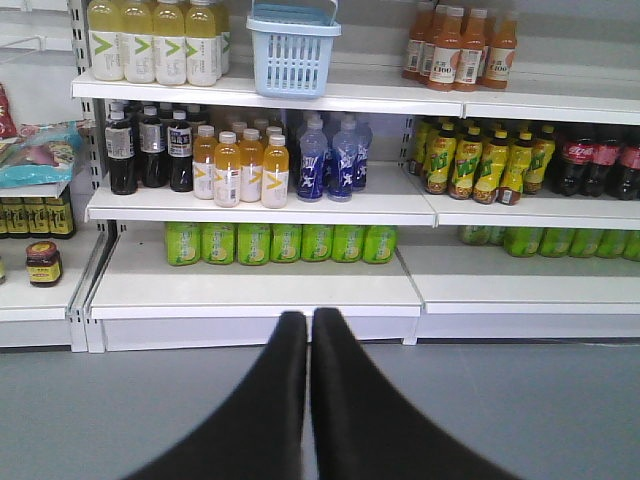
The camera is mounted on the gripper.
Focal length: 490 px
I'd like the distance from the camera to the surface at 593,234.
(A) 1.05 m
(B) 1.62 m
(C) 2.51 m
B
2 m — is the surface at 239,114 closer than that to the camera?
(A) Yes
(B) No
A
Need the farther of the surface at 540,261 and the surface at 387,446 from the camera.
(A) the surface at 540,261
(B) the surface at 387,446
A
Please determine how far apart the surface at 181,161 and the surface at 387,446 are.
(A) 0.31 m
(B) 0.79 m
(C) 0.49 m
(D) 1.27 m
D
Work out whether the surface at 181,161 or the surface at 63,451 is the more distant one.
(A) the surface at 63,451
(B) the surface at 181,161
B
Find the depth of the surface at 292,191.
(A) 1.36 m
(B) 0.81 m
A
